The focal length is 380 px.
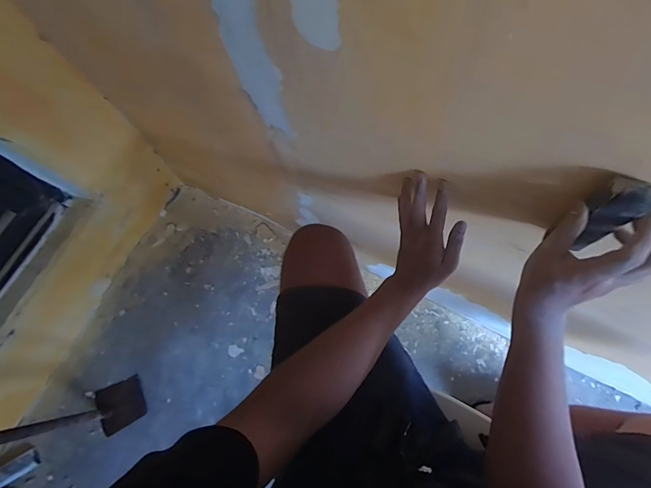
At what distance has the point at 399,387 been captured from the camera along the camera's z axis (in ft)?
1.76

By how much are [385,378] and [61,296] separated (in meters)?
0.89

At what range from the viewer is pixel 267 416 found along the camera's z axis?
423 mm

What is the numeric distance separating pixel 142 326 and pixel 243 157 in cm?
60.2

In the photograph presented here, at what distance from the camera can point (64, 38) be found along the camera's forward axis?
75.5 cm

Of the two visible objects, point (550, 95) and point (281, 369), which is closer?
point (550, 95)

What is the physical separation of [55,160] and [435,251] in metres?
0.86

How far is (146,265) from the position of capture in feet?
4.02

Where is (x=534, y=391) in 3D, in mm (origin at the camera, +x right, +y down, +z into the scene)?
(217, 153, 385)

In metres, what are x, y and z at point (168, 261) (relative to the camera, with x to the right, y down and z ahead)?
(-0.479, 0.056, 1.215)

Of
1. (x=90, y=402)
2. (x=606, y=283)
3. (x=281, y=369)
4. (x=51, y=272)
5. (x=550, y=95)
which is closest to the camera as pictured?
(x=550, y=95)

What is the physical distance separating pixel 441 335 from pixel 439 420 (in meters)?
0.59

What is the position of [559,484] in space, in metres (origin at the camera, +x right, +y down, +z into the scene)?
(0.226, 0.233, 0.357)

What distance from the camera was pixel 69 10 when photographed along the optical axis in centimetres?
72.6

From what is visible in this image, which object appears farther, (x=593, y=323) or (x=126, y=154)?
(x=126, y=154)

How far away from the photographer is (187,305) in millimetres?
1175

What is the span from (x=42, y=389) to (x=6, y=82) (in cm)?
79.2

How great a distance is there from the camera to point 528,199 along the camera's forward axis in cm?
41.4

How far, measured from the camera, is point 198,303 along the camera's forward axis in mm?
1173

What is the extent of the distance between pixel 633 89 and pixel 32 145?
101.3 centimetres

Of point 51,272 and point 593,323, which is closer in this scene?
point 593,323

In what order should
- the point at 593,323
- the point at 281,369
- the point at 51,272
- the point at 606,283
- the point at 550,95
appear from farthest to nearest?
the point at 51,272
the point at 593,323
the point at 281,369
the point at 606,283
the point at 550,95

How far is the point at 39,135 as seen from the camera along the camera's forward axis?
2.767ft
